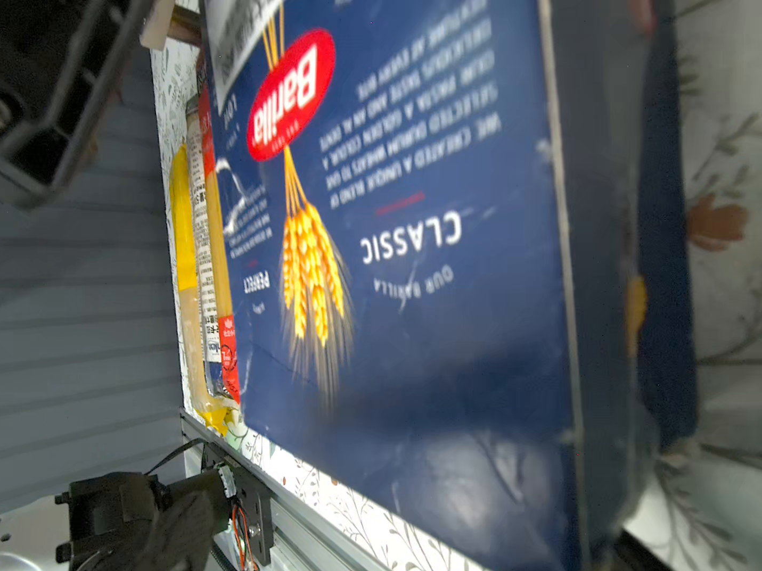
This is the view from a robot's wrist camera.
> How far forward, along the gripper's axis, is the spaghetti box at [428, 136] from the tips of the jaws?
Roughly 0.8 cm.
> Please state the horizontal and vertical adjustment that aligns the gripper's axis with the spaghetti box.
Jog 0.8 cm right and 8.5 cm up.
